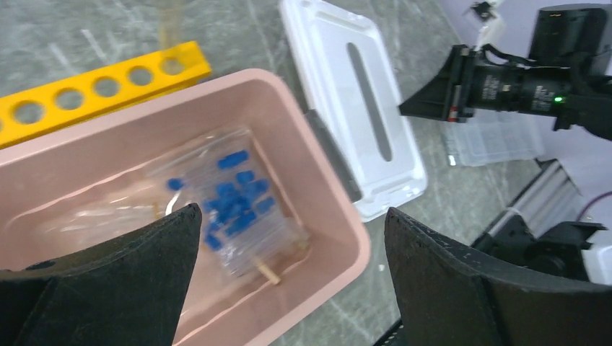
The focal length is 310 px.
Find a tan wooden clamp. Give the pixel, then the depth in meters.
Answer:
(270, 272), 0.334 meters

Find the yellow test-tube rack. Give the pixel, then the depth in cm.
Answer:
(93,86), 28.8 cm

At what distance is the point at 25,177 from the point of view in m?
0.233

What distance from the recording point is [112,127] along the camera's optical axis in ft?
0.768

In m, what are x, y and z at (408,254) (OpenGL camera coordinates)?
(0.037, -0.029, -0.113)

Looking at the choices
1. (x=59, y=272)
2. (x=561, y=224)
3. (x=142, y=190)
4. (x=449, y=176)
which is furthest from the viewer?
(x=449, y=176)

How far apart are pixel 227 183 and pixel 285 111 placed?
0.094 meters

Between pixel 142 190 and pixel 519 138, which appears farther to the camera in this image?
pixel 519 138

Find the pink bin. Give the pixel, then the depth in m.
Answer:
(108, 155), 0.272 m

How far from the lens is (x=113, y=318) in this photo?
81 millimetres

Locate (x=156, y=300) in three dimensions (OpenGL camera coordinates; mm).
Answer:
(-50, -42, -105)

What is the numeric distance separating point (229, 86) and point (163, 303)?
0.208m

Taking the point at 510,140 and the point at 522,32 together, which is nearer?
the point at 510,140

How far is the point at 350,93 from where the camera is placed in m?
0.450

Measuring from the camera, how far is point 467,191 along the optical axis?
1.780 feet

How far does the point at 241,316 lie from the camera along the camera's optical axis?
29.8 centimetres

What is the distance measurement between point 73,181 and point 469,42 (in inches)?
28.89

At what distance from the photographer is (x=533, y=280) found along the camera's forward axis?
0.065m

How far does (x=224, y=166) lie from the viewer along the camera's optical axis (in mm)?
320

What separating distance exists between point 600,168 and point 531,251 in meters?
0.319
